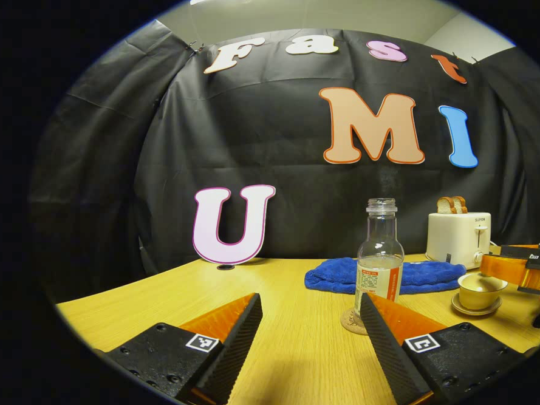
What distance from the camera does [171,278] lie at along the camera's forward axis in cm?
44.4

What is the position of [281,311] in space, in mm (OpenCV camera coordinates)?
(10, 203, 274)

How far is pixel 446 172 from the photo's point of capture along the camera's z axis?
1.494ft

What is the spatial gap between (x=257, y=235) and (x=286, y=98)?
22.44 inches

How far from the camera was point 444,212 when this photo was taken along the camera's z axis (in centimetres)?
37.9

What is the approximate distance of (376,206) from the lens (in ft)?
0.66

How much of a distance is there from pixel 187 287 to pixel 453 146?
97.0 centimetres

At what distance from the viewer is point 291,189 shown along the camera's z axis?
2.040 feet

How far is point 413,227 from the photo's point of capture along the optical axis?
0.50 m

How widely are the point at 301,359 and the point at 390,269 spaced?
15.8cm

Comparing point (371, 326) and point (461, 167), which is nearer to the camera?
point (371, 326)

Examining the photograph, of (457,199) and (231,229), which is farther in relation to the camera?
(231,229)

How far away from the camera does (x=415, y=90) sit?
48.8cm

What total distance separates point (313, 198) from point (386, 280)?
0.45 metres

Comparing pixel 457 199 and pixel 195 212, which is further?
pixel 195 212

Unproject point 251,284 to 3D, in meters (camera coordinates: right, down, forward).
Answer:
(-0.050, 0.212, 0.413)

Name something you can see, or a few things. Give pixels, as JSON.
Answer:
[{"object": "upright water bottle", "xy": [380, 260]}]

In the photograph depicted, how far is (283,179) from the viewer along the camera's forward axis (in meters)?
0.63
